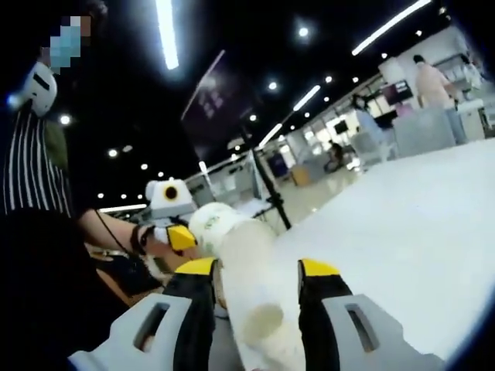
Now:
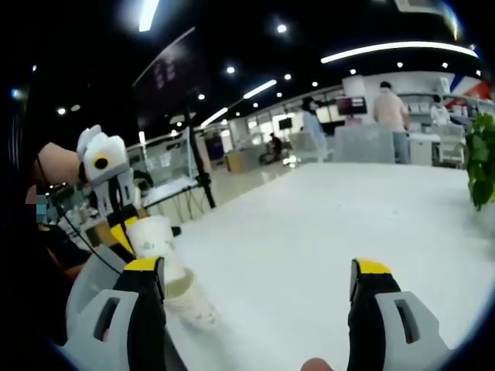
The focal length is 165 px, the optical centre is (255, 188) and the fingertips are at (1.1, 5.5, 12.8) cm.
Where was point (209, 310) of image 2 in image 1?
[294, 343]
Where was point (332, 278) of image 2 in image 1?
[422, 290]
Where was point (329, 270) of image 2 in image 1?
[419, 281]
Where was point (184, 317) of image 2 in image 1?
[267, 352]
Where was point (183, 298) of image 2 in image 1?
[270, 337]
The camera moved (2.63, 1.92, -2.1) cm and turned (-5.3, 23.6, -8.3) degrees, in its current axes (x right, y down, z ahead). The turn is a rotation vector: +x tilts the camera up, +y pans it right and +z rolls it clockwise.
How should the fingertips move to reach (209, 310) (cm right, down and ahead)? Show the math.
Same point in image 1: (294, 343)
Lens distortion: too large to triangulate
Depth ≈ 19.9 cm
Right of the camera ≈ -7.4 cm
Down from the camera ≈ 19.2 cm
From the fingertips = (right, down, depth) - fingertips = (-7.4, 19.2, 19.9) - (1.1, 5.5, 12.8) = (-8.5, 13.7, 7.1) cm
Is that point where the fingertips would close? no
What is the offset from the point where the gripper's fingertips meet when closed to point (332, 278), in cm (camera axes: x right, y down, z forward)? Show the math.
Same point in image 1: (422, 290)
Lens distortion: too large to triangulate
Depth ≈ 25.1 cm
Right of the camera ≈ 14.3 cm
Down from the camera ≈ 17.0 cm
From the fingertips = (right, down, depth) - fingertips = (14.3, 17.0, 25.1) - (1.1, 5.5, 12.8) = (13.2, 11.5, 12.3) cm
Is that point where the fingertips would close? no
